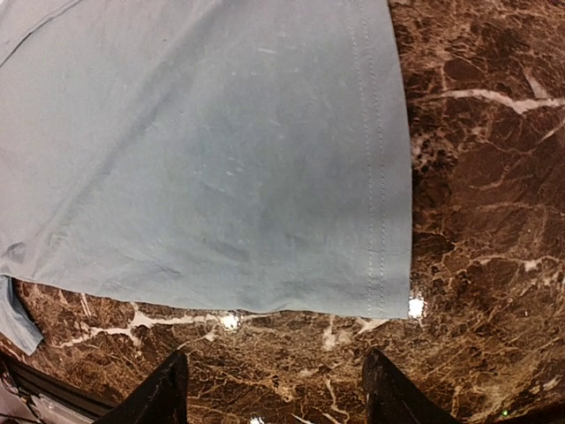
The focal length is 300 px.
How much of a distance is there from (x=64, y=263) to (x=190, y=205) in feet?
0.468

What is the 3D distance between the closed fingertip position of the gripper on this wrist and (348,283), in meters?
0.064

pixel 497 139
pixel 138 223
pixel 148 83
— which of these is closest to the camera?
pixel 497 139

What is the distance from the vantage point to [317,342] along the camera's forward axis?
0.541ft

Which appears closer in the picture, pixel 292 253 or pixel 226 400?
pixel 292 253

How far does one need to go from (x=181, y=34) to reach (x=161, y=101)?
0.041 metres

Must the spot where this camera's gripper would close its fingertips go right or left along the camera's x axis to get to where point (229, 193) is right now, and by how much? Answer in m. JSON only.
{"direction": "left", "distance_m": 0.024}

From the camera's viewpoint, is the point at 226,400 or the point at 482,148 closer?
the point at 482,148

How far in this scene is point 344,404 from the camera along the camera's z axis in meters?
0.170

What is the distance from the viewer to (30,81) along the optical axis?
183mm

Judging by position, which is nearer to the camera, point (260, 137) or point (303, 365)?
point (260, 137)

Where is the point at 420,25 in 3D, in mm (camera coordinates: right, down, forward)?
(71, -91, 116)

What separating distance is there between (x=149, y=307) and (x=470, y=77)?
239 mm

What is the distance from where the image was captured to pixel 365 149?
134 mm

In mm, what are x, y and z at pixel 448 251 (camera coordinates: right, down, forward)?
(88, 20, 136)

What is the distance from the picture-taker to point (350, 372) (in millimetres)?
164

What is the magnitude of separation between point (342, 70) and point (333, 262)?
0.306 ft

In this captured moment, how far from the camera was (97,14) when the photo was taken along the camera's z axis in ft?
0.505

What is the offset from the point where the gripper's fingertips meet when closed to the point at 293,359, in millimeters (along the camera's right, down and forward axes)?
(11, 39, 78)

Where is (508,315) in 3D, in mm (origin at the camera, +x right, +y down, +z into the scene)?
(135, 59, 131)

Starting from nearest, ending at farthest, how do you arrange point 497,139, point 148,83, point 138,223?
point 497,139 < point 148,83 < point 138,223

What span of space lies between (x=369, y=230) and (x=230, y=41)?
11.9 cm

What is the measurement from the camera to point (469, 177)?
0.412 ft

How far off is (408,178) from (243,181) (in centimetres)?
8.2

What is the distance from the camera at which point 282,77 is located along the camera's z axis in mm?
138

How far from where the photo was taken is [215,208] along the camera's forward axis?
0.532ft

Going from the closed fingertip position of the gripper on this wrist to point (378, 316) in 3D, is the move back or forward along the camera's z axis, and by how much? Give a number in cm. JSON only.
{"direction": "forward", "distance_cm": 4.4}
